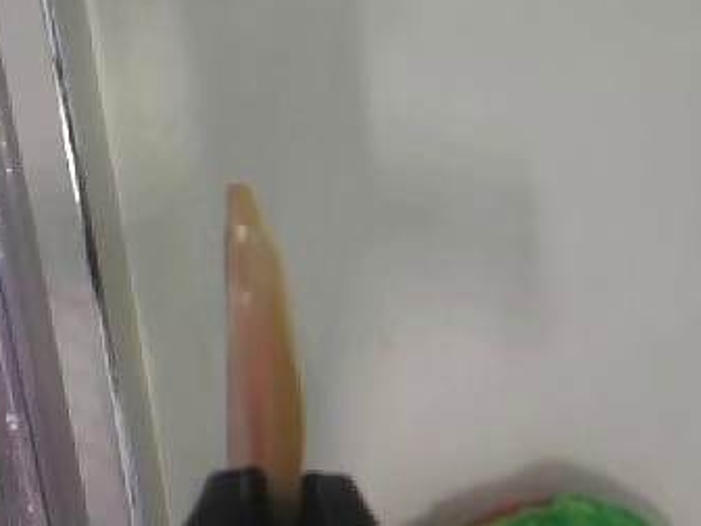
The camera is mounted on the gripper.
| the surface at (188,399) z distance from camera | 29 cm |
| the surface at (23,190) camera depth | 27 cm |
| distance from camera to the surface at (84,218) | 27 cm |
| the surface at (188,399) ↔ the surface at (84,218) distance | 6 cm |
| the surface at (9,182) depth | 27 cm |
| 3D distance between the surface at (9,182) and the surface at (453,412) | 15 cm |
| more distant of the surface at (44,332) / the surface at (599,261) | The surface at (599,261) |
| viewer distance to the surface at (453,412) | 31 cm |
